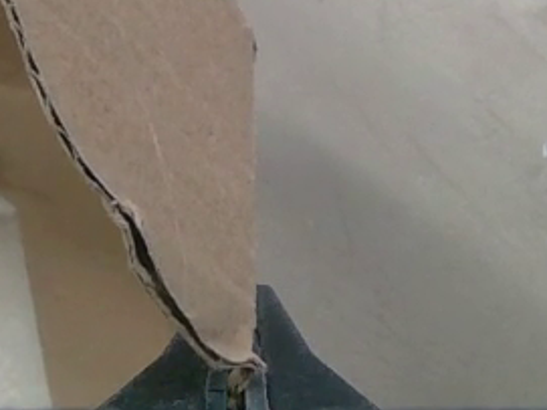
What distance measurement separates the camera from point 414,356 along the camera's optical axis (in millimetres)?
396

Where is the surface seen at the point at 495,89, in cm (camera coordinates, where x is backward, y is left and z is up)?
(-45.7, -11.6, 6.1)

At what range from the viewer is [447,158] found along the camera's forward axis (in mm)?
439

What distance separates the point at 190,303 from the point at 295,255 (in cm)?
31.7

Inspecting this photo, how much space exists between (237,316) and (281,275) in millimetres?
305

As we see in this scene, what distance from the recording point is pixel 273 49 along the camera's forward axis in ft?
1.532

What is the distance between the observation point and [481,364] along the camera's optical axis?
395 mm

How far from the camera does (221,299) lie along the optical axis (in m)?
0.105

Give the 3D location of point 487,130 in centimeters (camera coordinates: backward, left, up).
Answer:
(-44.6, -10.8, 3.9)

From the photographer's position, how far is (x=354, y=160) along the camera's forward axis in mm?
439

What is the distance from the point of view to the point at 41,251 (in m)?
0.415

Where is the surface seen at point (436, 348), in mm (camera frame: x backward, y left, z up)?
(-398, -72, -62)

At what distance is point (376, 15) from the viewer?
0.478 meters

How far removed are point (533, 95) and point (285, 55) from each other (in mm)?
131

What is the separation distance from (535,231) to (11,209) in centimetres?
25.2

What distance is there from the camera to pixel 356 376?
1.285 ft
